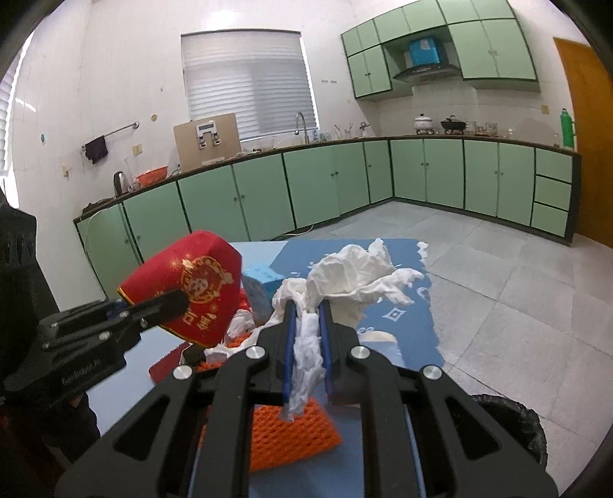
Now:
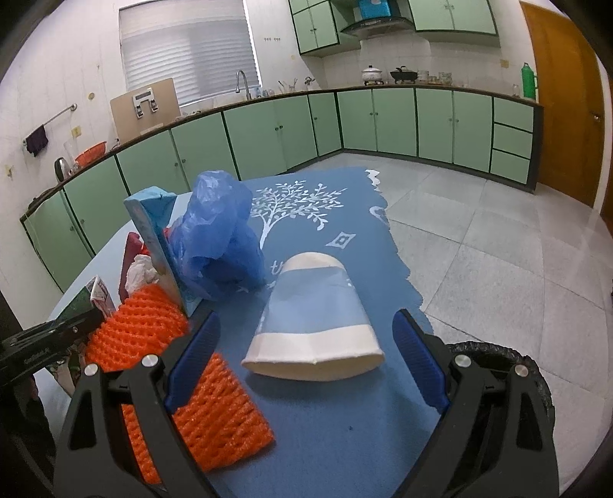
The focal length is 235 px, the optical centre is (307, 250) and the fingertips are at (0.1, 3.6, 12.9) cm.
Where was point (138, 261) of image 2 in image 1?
[239, 314]
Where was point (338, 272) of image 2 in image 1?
[393, 345]
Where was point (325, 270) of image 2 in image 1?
[386, 343]
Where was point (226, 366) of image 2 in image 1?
[314, 399]
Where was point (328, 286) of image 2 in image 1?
[387, 354]
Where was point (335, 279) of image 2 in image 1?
[391, 350]
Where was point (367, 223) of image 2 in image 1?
[414, 302]
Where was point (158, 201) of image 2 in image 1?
[273, 283]
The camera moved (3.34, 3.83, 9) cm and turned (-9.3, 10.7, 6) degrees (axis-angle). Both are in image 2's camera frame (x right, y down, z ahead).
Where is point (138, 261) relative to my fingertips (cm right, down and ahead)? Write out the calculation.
Match in image 1: (239, 314)
Lens distortion: too large to triangulate
Estimated depth ≈ 19.2 cm
Right of the camera ≈ -17.1 cm
Down from the camera ≈ 1.1 cm
Offset = (right, down, depth) - fingertips = (-17.1, 1.1, 19.2) - (0.1, 3.6, 12.9) = (-17.2, -2.5, 6.3) cm
Between the fingers? no
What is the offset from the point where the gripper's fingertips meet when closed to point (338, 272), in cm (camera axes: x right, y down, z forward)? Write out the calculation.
Match in image 1: (393, 345)
Lens distortion: too large to triangulate
Estimated depth ≈ 14.8 cm
Right of the camera = (x - centre x) * depth / focal length = (338 - 307) * 14.8 / 235 = 2.0 cm
Down from the camera = (y - centre y) * depth / focal length = (272 - 250) * 14.8 / 235 = 1.4 cm
Offset = (right, down, depth) - fingertips = (2.0, 1.4, 14.8) - (0.1, 3.6, 12.9) = (1.9, -2.2, 1.9) cm
Between the fingers? no
